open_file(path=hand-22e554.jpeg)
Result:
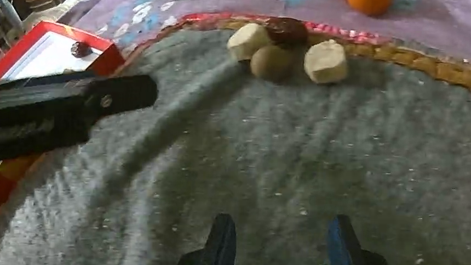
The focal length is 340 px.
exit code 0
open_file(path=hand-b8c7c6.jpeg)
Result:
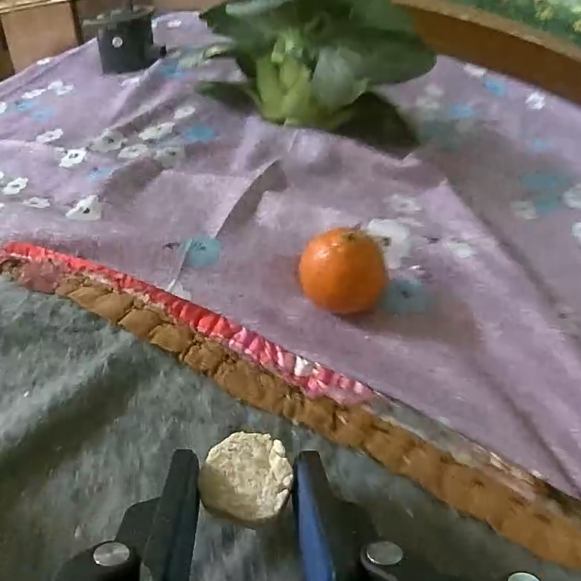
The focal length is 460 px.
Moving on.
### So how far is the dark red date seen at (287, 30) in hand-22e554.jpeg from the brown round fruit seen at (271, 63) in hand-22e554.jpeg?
0.03 meters

